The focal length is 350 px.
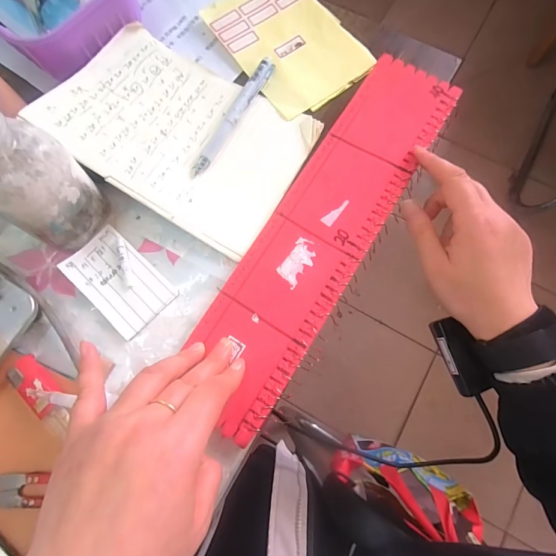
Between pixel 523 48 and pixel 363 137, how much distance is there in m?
1.19

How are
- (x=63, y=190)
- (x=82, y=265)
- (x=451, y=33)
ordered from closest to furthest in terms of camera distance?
(x=63, y=190), (x=82, y=265), (x=451, y=33)

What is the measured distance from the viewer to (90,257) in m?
0.30

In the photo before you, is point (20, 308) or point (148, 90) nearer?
point (20, 308)

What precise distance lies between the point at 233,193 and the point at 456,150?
1.00 m

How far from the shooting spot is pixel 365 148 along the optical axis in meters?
0.30

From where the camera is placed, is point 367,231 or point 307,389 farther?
point 307,389

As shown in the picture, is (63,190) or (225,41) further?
(225,41)

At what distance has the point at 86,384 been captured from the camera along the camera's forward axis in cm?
22.3

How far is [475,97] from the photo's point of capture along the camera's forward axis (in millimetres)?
1129

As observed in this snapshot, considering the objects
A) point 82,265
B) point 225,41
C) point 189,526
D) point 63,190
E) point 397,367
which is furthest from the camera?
point 397,367

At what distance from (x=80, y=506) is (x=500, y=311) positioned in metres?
0.29

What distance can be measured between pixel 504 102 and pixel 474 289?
115.6cm

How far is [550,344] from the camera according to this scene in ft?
0.82

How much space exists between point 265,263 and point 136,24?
0.25m

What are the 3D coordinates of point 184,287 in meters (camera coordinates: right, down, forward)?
(-0.077, 0.008, 0.291)

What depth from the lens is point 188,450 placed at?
18.7 cm

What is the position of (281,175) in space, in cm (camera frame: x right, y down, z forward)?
(0.4, -9.1, 31.0)

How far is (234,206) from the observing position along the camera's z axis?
0.30 meters

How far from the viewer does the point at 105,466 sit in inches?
6.94

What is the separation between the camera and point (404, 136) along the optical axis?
30.5cm

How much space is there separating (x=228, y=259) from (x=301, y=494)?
0.27 m

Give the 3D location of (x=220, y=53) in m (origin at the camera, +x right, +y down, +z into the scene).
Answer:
(-0.056, -0.217, 0.341)
